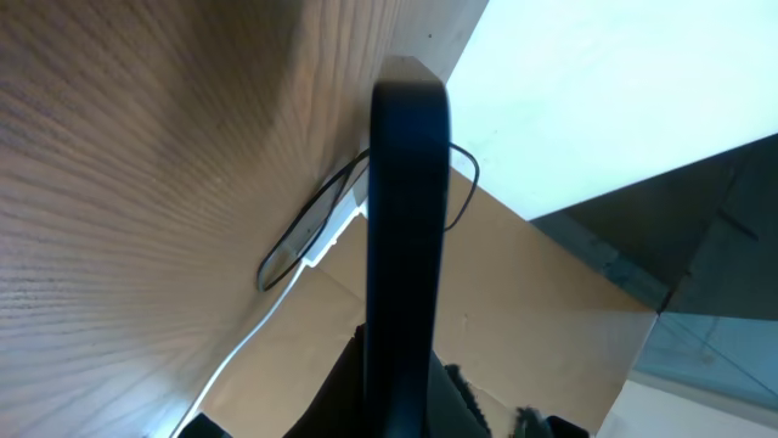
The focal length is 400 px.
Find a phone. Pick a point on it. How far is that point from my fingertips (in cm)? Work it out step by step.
Where the fingertips would meet: pixel (388, 359), depth ~ 9.5 cm
Phone: pixel (407, 231), depth ~ 5.4 cm
Forward = object depth - fingertip depth = 5.4 - 9.5 = -4.1 cm
Right of the fingertips ~ 0.3 cm
Down from the fingertips ~ -3.2 cm
Distance = sqrt(forward**2 + right**2 + down**2) = sqrt((-4.1)**2 + 0.3**2 + (-3.2)**2) = 5.2 cm
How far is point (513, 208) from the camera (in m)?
1.017
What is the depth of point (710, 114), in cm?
45.8
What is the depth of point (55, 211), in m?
0.106
